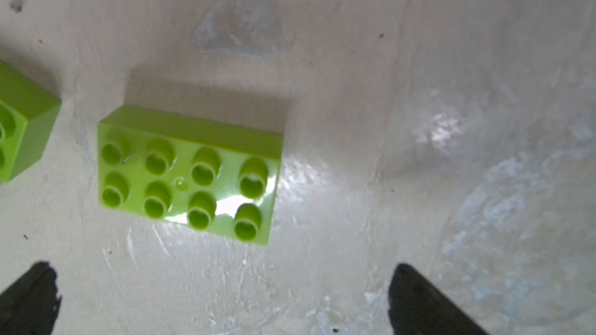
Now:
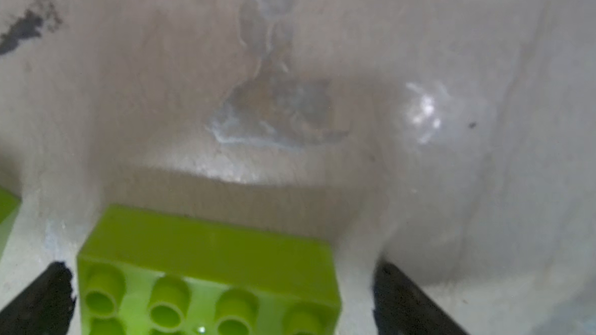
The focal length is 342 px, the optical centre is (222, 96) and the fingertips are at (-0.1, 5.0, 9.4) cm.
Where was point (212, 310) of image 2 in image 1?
[189, 165]
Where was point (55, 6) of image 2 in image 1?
out of view
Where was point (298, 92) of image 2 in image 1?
[256, 12]
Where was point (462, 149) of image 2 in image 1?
[376, 55]
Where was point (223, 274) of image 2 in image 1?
[197, 138]
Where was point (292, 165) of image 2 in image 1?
[254, 70]
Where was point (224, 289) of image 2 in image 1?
[198, 148]
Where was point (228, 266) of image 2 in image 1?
[203, 136]
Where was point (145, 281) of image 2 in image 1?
[143, 143]
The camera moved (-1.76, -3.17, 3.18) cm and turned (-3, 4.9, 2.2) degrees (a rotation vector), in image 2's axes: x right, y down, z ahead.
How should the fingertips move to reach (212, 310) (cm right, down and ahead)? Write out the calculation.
Match in image 1: (189, 165)
Lens distortion: small
Corrected for the turn = (189, 165) rotated by (3, -4.9, -2.2) degrees = (162, 149)
Parallax in y = 149 − 310 = -161 px
Pixels from centre = 149 − 96 = 53 px
Depth = (focal length × move down − pixels from centre × move ahead) ÷ parallax = (342 × (-3.17) − 53 × 3.18) ÷ (-161) = (-1084.14 − 168.54) ÷ (-161) = -1252.68 ÷ (-161) = 7.8 cm
Right of the camera ≈ -0.2 cm
Down from the camera ≈ 4.6 cm
Offset = (right, down, depth) − fingertips = (-0.2, 4.6, 7.8) − (-0.1, 5.0, 9.4) = (-0.1, -0.4, -1.6) cm
Between the fingers? maybe
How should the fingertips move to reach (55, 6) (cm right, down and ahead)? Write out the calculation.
Match in image 1: out of view, so can't triangulate
Depth by eye ≈ 8.1 cm
Right of the camera = (x − centre x) × depth ÷ focal length = (55 − 222) × 8.1 ÷ 342 = -4.0 cm
Down from the camera = (y − centre y) × depth ÷ focal length = (6 − 96) × 8.1 ÷ 342 = -2.1 cm
Offset = (right, down, depth) − fingertips = (-4.0, -2.1, 8.1) − (-0.1, 5.0, 9.4) = (-3.9, -7.1, -1.3) cm
Between the fingers? no
